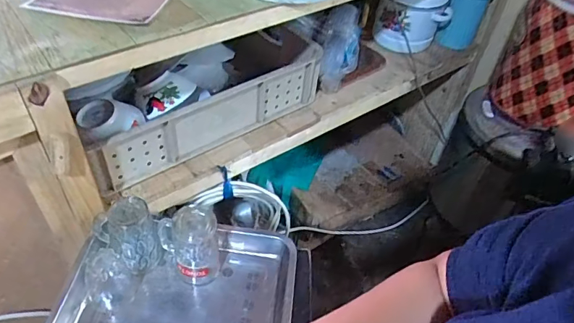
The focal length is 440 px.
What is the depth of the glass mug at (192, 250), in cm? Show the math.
Edges: (195, 205), (195, 285)
Real size ≈ 12.7 cm
Apparent size = 285 − 205 = 80 px
Distance = focal length × real size / apparent size = 440 × 12.7 / 80 = 69.8 cm
